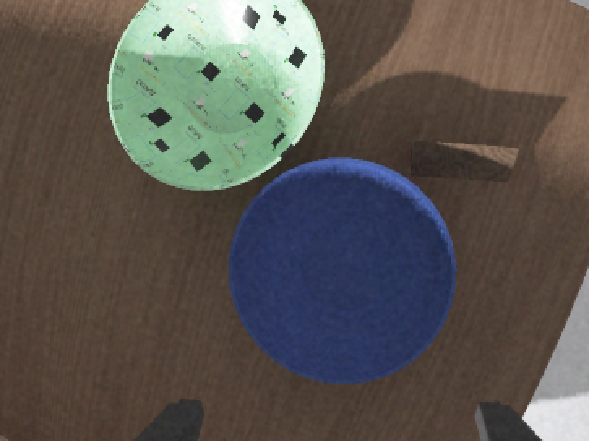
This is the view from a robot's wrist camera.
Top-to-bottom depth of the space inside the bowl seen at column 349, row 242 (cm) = 6 cm
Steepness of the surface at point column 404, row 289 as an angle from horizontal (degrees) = 31°
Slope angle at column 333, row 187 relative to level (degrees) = 40°
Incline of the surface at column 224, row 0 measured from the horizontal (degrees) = 46°
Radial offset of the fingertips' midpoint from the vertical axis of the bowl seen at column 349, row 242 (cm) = 4 cm
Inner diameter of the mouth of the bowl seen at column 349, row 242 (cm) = 22 cm
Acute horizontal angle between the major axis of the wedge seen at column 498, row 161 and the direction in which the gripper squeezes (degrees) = 2°
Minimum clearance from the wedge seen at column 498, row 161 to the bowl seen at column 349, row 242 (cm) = 4 cm
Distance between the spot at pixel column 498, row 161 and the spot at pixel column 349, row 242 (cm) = 18 cm
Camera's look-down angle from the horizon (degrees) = 78°
